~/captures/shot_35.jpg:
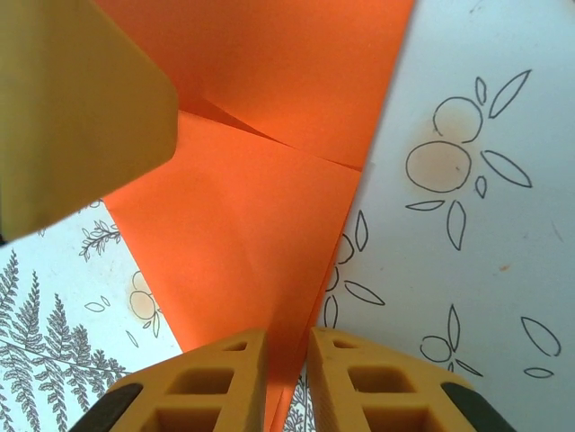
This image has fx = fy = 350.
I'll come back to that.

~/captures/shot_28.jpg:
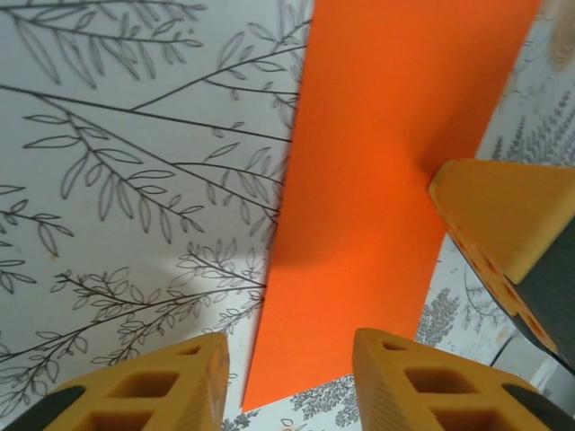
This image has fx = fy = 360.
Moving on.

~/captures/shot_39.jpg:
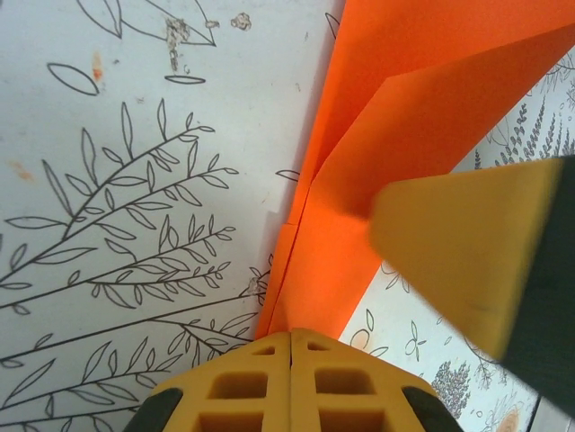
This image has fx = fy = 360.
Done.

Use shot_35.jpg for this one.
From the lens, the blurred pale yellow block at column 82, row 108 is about 1.9 inches away.
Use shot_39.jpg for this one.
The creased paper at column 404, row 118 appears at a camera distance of 4.0 inches.
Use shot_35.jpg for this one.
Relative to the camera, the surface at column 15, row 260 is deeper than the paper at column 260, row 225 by 1.7 inches.
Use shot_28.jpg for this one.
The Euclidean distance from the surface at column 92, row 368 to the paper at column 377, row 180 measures 3.9 inches.
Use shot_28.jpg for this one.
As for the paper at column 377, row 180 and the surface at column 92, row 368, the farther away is the paper at column 377, row 180.
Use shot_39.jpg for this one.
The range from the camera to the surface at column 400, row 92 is 3.9 inches.
